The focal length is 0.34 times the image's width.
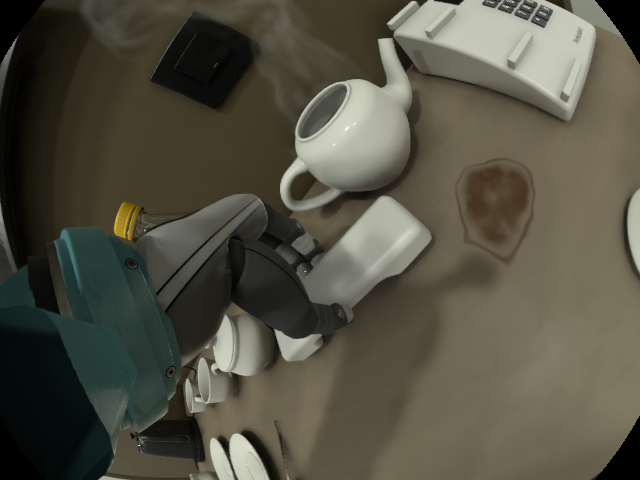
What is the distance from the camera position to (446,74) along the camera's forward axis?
0.17 meters

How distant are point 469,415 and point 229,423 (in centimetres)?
44.5

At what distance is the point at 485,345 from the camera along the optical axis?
0.349 ft

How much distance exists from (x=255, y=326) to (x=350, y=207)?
0.609ft

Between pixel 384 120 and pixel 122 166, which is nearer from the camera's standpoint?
pixel 384 120

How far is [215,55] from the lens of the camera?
5.87 inches

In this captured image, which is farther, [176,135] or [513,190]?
[176,135]

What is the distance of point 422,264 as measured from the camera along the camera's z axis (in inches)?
6.41

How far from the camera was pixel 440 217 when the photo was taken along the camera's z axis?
0.16 m

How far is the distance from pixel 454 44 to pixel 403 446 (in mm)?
357

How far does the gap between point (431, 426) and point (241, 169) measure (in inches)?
13.08

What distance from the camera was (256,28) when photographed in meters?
0.15

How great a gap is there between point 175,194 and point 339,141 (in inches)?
8.85

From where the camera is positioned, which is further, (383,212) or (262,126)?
(262,126)

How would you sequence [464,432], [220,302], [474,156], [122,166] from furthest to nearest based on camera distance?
[122,166], [474,156], [464,432], [220,302]

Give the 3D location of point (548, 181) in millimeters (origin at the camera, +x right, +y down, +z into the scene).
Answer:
(166, -43, 93)

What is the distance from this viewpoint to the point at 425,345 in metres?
0.14

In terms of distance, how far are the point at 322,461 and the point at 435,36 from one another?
46.2 cm

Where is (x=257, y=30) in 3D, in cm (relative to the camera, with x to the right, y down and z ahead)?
(-6.7, -22.5, 15.3)

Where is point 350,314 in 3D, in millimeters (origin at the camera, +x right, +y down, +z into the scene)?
(22, 53, 150)

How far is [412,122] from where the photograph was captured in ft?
0.68

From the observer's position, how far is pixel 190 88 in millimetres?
165

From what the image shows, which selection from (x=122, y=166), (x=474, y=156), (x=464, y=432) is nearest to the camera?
(x=464, y=432)
